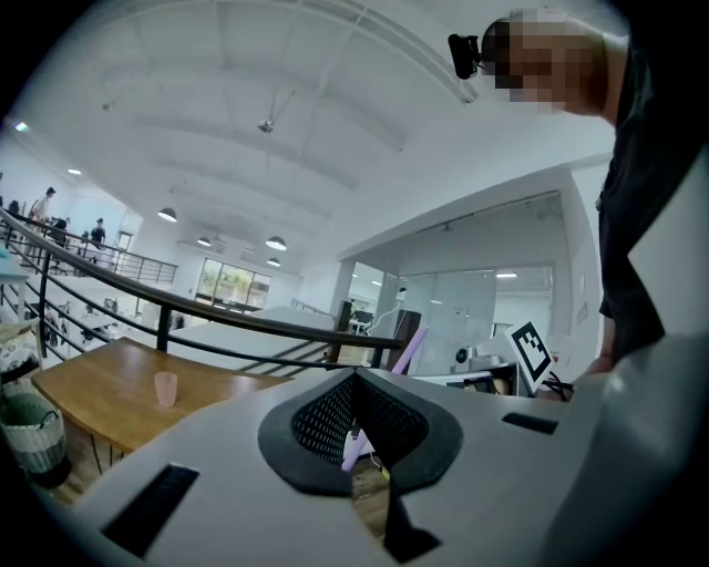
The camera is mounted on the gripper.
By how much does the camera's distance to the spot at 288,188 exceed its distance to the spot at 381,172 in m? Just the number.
1.31
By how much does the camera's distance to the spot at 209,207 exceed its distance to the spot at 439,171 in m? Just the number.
3.17
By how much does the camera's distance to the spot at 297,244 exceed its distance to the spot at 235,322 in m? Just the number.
5.26
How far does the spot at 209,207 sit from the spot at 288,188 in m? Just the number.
3.45
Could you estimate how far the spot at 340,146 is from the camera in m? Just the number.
2.41
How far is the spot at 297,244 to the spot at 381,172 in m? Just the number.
4.46
